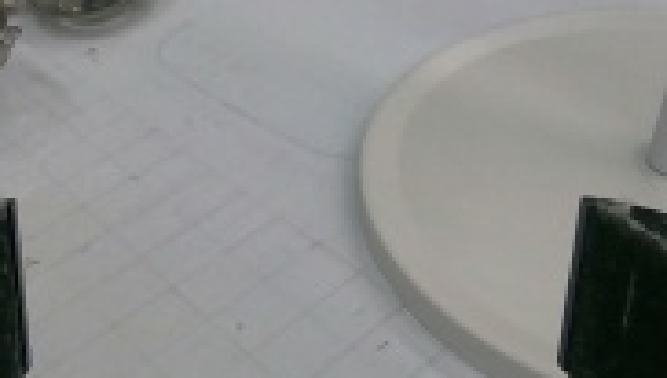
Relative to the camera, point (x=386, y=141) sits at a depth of 296 millimetres.
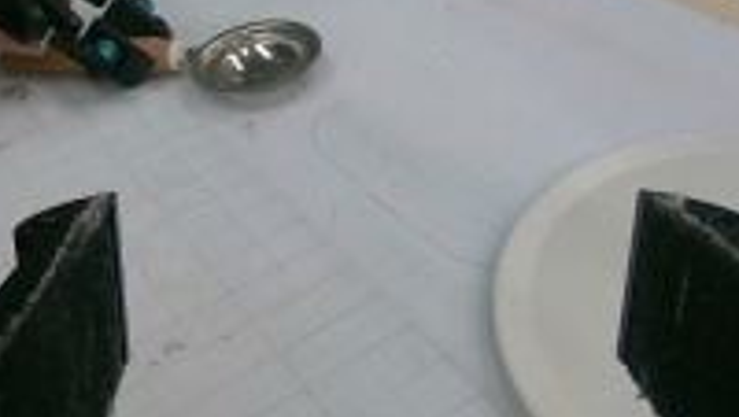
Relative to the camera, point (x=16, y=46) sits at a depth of 418 millimetres.
